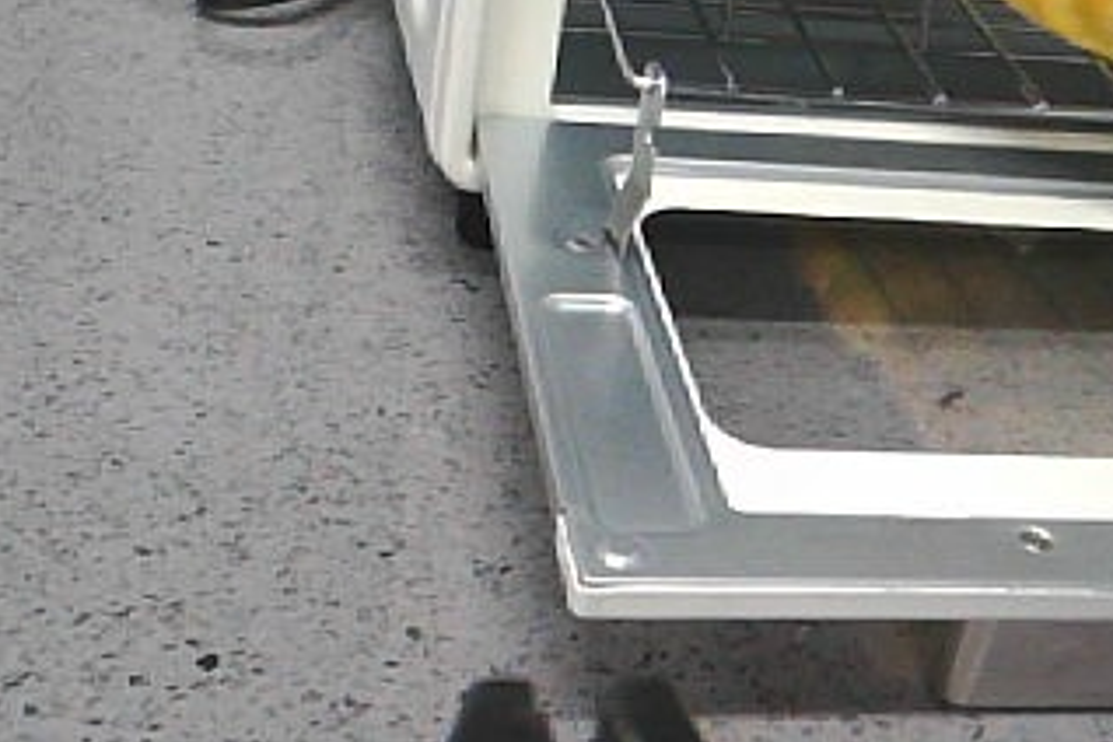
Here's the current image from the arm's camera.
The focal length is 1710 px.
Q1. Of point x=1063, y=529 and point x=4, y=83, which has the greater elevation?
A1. Point x=1063, y=529

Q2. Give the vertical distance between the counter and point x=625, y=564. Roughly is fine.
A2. About 36 millimeters

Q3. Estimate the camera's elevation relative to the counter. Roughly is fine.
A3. About 211 millimeters

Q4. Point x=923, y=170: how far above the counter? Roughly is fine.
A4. About 40 millimeters

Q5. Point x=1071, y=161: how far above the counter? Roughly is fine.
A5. About 40 millimeters

